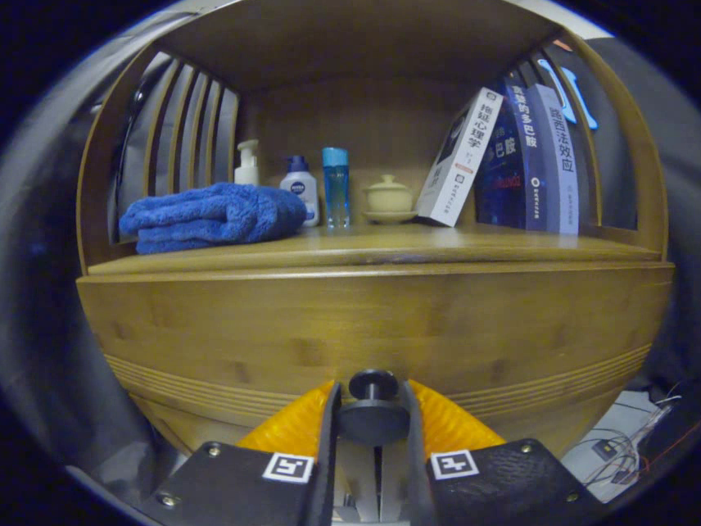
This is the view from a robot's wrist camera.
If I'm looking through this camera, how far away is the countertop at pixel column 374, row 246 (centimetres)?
Estimated at 15.6 cm.
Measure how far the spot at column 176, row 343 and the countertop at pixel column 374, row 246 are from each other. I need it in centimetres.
It comes to 15.8 cm.
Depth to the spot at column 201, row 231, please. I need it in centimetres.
20.4 cm from the camera.
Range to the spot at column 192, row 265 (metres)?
Approximately 0.153 m.
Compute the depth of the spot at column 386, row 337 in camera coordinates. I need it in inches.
Estimated at 5.4 in.
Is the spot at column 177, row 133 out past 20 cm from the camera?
yes
